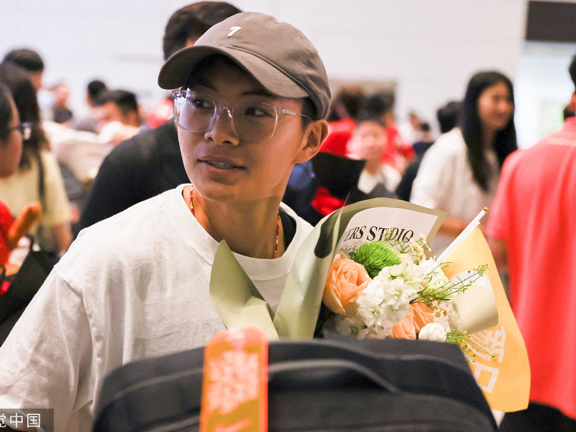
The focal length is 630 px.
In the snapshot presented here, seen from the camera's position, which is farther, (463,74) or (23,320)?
(463,74)

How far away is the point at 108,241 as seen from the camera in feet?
3.43

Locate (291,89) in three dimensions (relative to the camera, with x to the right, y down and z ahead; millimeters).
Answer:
(5, -212, 1051)

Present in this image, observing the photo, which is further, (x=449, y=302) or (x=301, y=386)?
(x=449, y=302)

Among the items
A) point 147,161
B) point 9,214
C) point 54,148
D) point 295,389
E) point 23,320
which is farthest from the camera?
point 54,148

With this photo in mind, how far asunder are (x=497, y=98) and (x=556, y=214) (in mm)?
1133

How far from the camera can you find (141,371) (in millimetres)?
716

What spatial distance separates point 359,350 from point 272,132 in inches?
19.5

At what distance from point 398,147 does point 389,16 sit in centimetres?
404

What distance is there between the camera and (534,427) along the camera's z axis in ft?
7.51

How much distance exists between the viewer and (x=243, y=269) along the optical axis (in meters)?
1.04

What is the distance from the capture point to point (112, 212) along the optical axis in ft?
5.94

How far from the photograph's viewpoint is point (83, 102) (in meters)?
9.56

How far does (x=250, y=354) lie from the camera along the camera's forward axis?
0.70 metres

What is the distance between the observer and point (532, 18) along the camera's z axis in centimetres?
956

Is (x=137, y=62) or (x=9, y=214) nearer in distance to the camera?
(x=9, y=214)

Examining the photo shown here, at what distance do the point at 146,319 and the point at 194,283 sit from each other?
99 millimetres

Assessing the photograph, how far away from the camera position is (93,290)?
1004 millimetres

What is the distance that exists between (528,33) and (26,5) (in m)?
7.52

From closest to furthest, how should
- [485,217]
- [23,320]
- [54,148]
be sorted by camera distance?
[23,320] → [485,217] → [54,148]

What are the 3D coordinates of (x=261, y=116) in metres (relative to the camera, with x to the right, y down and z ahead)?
(-0.05, -0.17, 1.07)

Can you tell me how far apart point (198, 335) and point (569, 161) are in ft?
5.37

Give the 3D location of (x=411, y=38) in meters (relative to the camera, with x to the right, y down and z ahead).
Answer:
(1.92, -2.77, 9.81)
